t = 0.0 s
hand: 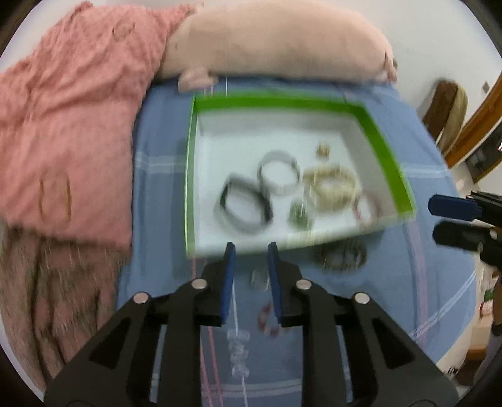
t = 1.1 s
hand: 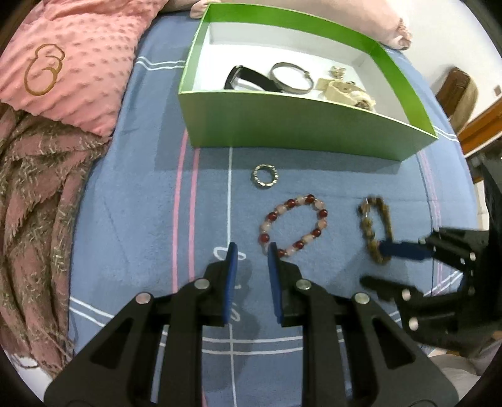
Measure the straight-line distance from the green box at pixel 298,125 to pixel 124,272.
19.3 centimetres or so.
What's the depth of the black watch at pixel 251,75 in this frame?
18.4 centimetres from the camera.
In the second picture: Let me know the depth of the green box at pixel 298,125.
Depth: 14.4 centimetres.
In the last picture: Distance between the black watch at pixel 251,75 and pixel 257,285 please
Around 21.3 centimetres, point to point.
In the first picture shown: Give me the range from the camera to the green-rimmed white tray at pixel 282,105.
Close to 25.8 centimetres.
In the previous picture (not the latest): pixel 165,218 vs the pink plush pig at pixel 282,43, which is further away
It's the pink plush pig at pixel 282,43.
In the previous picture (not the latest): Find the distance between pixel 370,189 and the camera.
Maybe 26.9 centimetres.
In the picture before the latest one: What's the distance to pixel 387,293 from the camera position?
Its depth is about 20.8 centimetres.
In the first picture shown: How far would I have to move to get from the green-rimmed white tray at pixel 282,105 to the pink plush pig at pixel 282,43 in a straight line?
Best guess: 17.2 centimetres.
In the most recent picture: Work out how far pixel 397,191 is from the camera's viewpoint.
Close to 19.2 centimetres.
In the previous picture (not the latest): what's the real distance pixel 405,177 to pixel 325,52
30.9 centimetres
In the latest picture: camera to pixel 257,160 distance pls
Looks like 17.6 centimetres.
